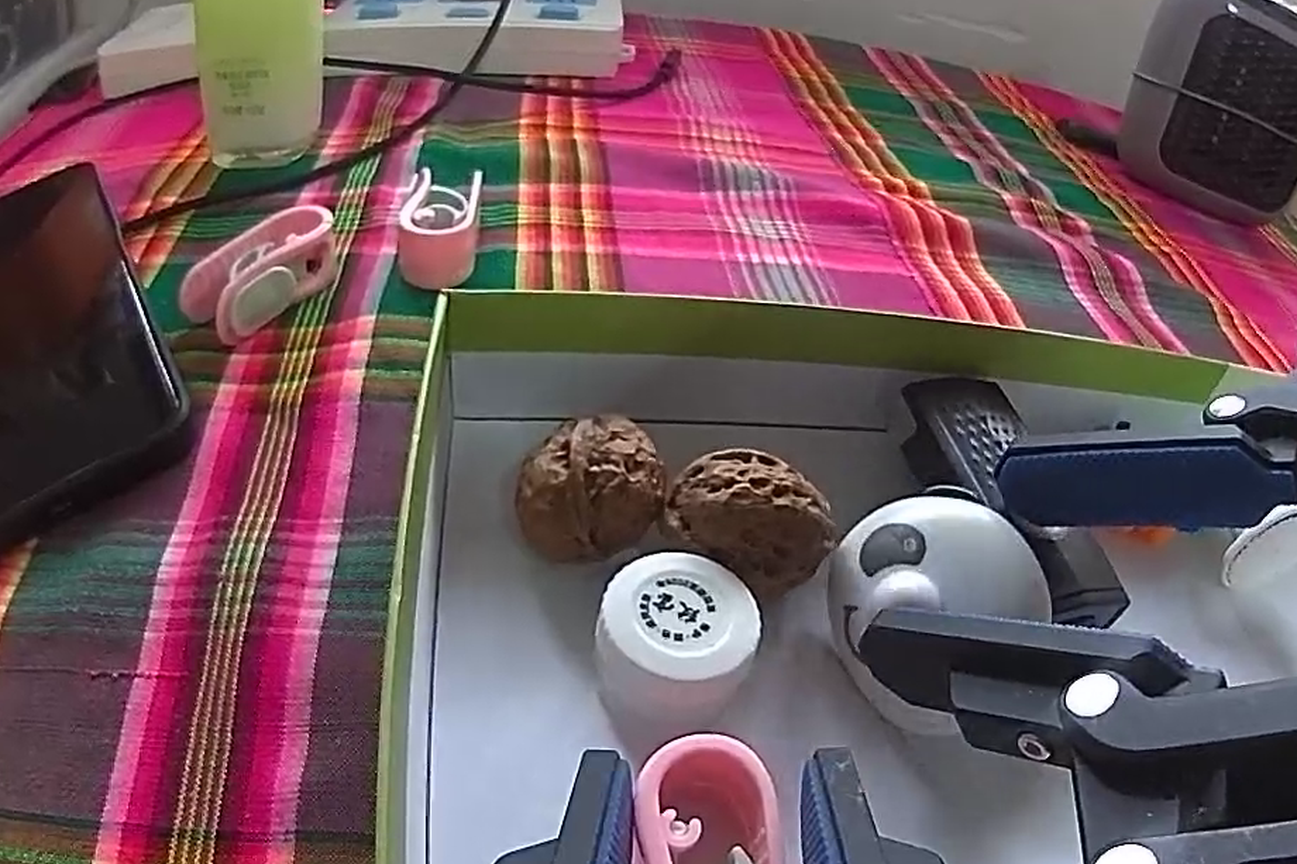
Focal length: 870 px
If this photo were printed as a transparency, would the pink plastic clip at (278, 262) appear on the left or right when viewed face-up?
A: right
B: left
B
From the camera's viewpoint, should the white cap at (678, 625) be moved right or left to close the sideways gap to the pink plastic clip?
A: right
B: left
B
